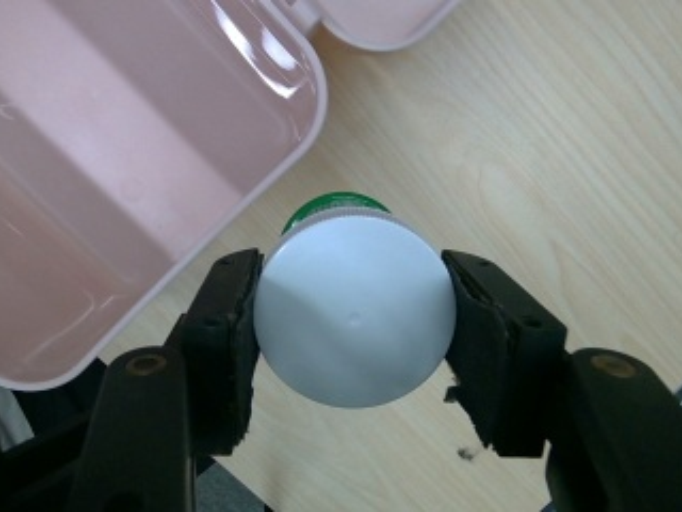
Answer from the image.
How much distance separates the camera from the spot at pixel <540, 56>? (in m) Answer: 0.288 m or so.
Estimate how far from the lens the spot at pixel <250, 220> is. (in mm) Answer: That's 279 mm.
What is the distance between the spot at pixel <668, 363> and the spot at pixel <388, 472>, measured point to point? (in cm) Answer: Estimated: 20.4 cm.
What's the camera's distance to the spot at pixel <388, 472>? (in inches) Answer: About 12.4 in.
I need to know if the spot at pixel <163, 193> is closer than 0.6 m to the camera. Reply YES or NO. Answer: YES
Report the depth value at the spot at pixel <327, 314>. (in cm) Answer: Its depth is about 8.8 cm.
